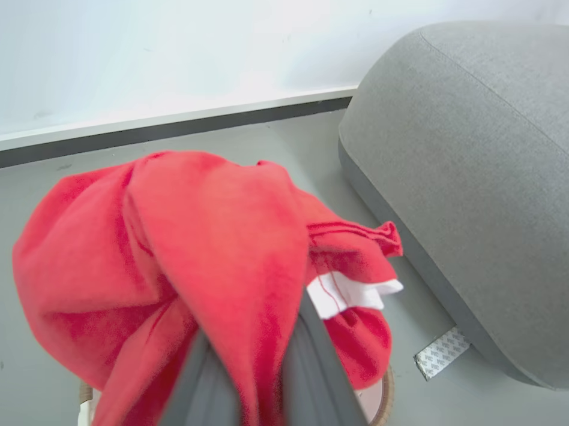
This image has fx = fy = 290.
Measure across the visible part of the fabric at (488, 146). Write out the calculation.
Actual span ≈ 51.6 cm
Opposite edges: (488, 23), (488, 357)
Span in the image = 357 - 23 = 334 px
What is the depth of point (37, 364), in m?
0.385
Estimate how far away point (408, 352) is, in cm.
48.9
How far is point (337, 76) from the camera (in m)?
0.736
